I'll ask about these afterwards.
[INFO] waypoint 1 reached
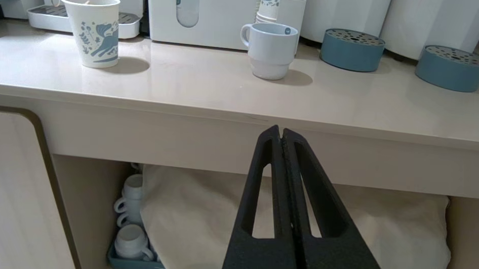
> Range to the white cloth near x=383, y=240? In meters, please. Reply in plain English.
The distance between the lens and the white cloth near x=383, y=240 is 0.686 m.
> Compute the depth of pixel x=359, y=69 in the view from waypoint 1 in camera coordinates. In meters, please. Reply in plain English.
The camera is separated from pixel x=359, y=69 in the view from waypoint 1 by 0.625 m.
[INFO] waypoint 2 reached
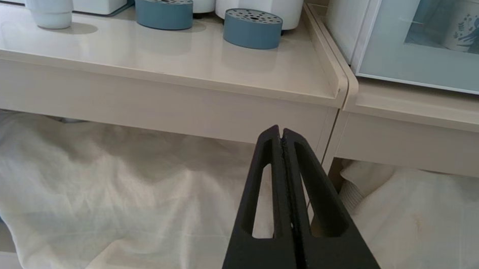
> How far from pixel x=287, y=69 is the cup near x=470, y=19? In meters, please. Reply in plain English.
As the crow flies, the cup near x=470, y=19 to pixel x=287, y=69 is 0.363 m.
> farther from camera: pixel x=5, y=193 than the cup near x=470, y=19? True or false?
True.
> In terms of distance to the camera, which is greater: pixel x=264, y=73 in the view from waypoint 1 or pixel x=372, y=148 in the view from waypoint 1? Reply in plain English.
Between pixel x=264, y=73 in the view from waypoint 1 and pixel x=372, y=148 in the view from waypoint 1, the greater distance from the camera belongs to pixel x=264, y=73 in the view from waypoint 1.
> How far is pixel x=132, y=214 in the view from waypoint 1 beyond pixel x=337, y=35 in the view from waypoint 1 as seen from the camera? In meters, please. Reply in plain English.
From the viewpoint, pixel x=132, y=214 in the view from waypoint 1 is farther than pixel x=337, y=35 in the view from waypoint 1 by approximately 0.120 m.
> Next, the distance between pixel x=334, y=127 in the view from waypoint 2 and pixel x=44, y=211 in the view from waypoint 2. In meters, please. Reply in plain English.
The segment joining pixel x=334, y=127 in the view from waypoint 2 and pixel x=44, y=211 in the view from waypoint 2 has a length of 0.694 m.
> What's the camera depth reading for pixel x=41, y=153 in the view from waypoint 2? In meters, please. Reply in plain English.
The camera depth at pixel x=41, y=153 in the view from waypoint 2 is 0.794 m.
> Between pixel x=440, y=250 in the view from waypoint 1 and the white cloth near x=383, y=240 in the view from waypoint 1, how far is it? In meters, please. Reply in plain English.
The vector from the white cloth near x=383, y=240 in the view from waypoint 1 to pixel x=440, y=250 in the view from waypoint 1 has a length of 0.158 m.
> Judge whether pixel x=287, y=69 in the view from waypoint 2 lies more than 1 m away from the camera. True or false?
False.
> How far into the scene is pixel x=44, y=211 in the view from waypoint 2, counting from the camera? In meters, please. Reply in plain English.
Pixel x=44, y=211 in the view from waypoint 2 is at a depth of 0.784 m.
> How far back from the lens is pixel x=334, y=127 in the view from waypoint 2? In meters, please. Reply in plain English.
The estimated depth of pixel x=334, y=127 in the view from waypoint 2 from the camera is 0.535 m.
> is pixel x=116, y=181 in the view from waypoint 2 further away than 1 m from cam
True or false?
False.
